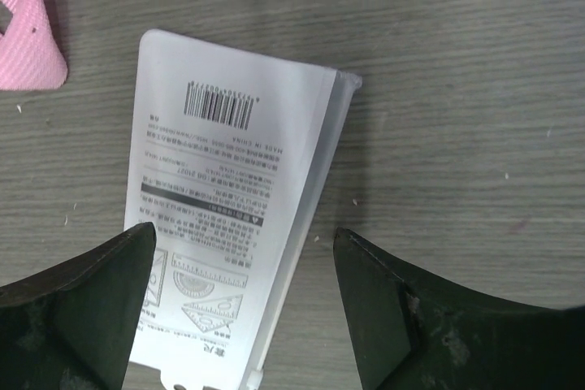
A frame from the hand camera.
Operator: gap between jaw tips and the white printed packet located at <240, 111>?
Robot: 5.1 cm
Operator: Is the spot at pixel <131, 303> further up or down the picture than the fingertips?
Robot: down
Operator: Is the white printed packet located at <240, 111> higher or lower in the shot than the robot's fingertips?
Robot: higher
